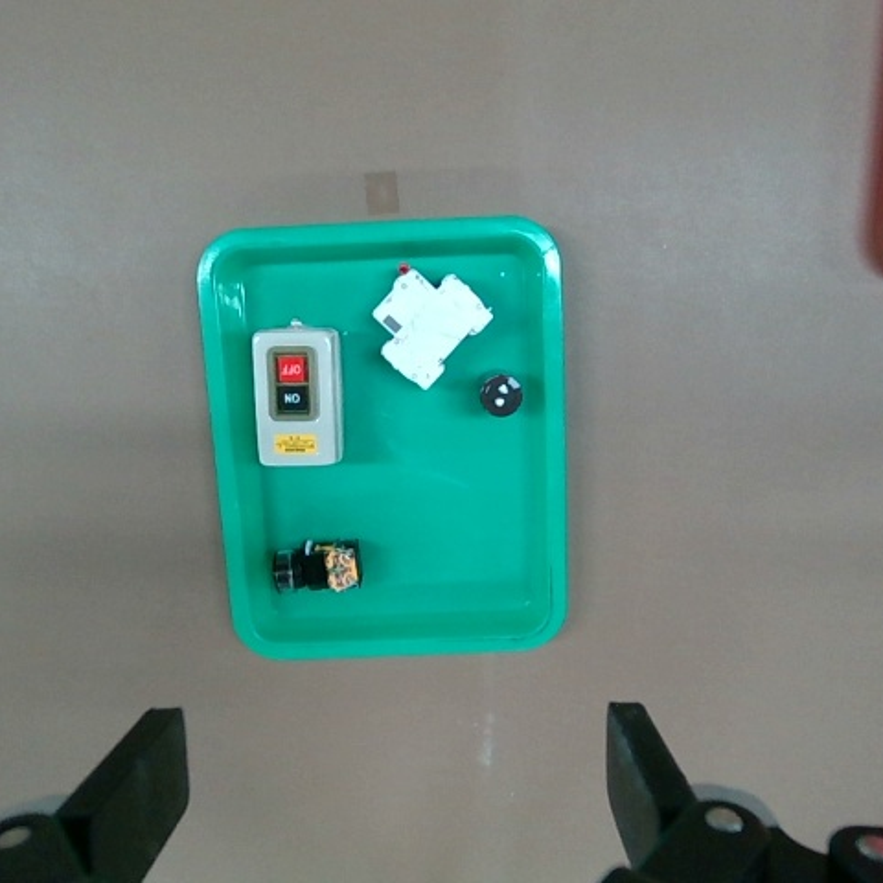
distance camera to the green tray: 569 mm
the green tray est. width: 261 mm
